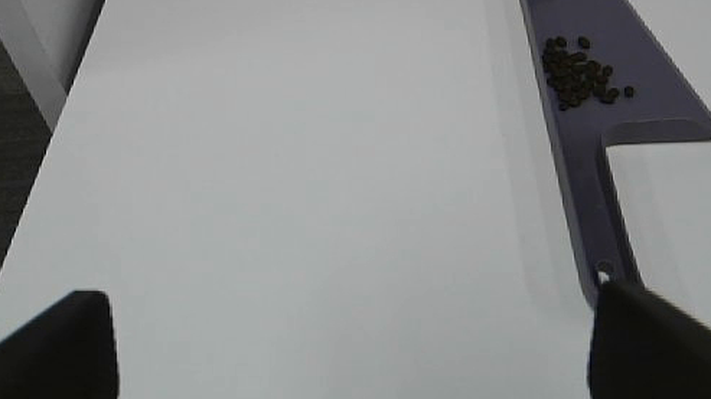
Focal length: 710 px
> Left or right of the gripper: the dustpan handle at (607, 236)?
right
> What depth does the camera see the dustpan handle at?
420 millimeters
